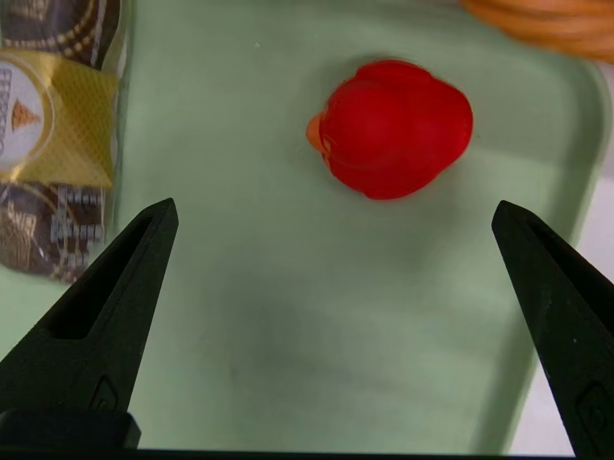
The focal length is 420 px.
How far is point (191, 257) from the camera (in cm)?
17.0
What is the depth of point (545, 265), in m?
0.091
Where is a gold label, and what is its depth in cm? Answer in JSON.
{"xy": [48, 141], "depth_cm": 13.7}
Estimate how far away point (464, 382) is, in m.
0.163
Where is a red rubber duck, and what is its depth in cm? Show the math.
Position in the image: (394, 127)
Opposite edges: (335, 177), (444, 82)
Span in the image = sqrt((444 - 335)^2 + (177 - 82)^2) = 145 px
True span ≈ 4.6 cm
Distance = focal length * true span / span in the image = 420 * 4.6 / 145 = 13.3 cm
